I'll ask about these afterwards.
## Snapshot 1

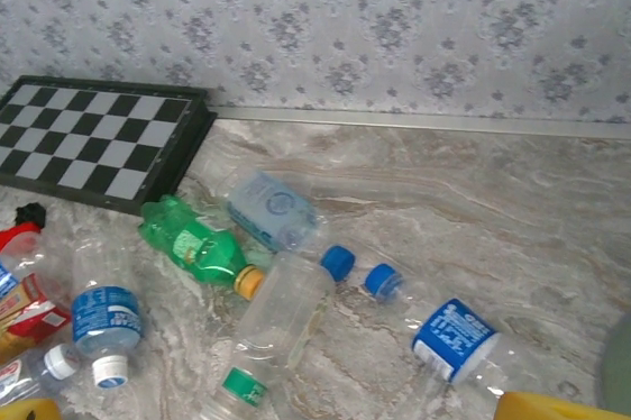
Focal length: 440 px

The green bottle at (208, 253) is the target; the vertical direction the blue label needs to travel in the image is up.
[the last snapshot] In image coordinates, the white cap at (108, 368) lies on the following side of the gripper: left.
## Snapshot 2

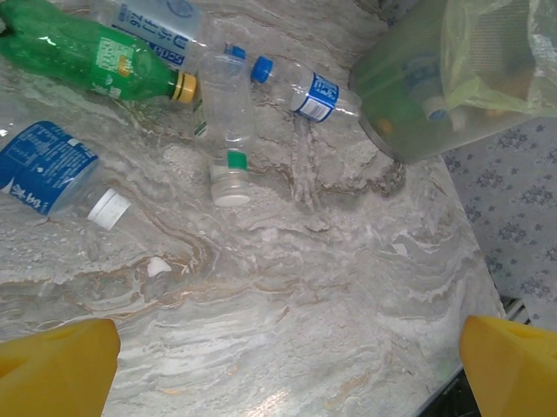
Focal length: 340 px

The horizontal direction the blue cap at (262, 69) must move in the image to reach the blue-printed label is left.
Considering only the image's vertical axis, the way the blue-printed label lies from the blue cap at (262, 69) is down.
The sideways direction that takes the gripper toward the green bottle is left.
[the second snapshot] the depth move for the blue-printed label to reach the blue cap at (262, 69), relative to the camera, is farther
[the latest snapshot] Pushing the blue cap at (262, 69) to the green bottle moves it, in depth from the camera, closer
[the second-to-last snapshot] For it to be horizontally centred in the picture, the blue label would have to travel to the left.
